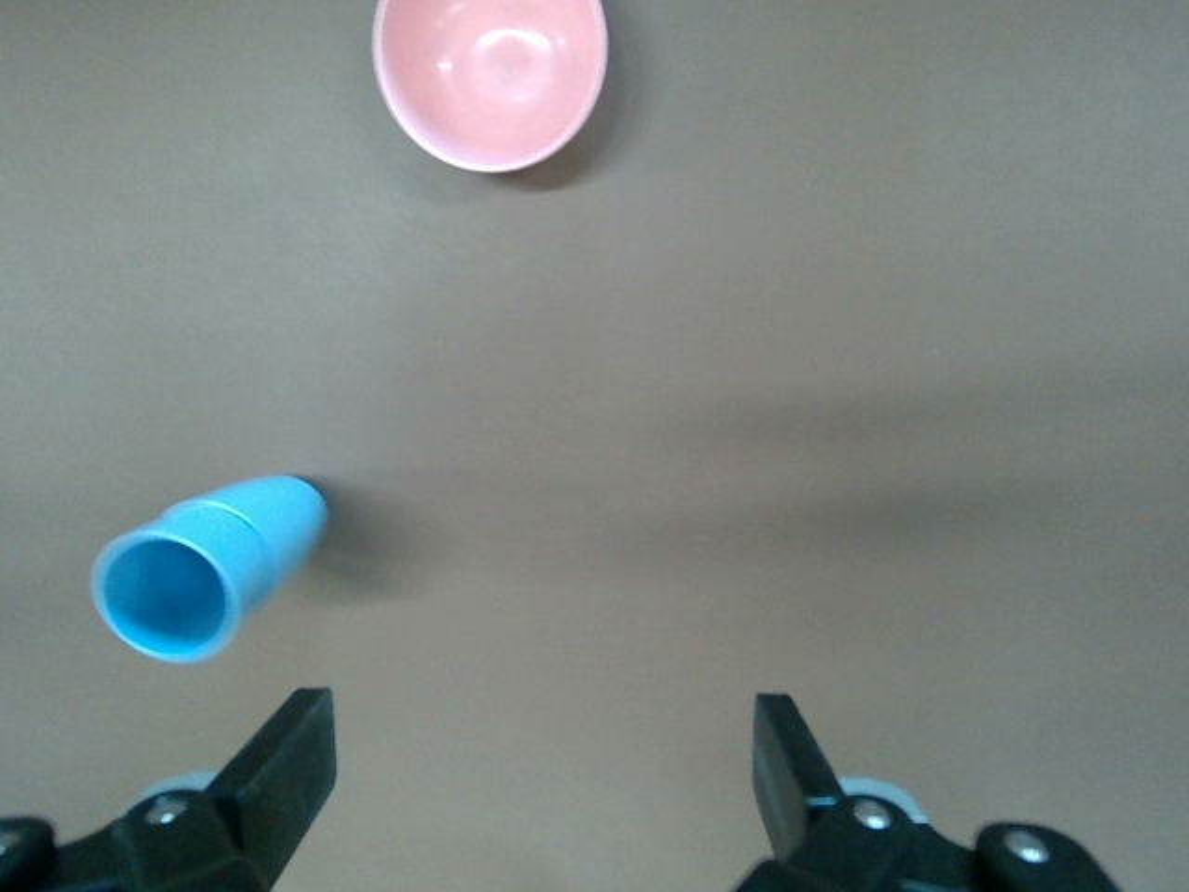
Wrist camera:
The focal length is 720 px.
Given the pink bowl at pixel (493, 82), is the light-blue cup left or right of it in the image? Left
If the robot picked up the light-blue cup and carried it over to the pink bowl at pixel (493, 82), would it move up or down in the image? Up
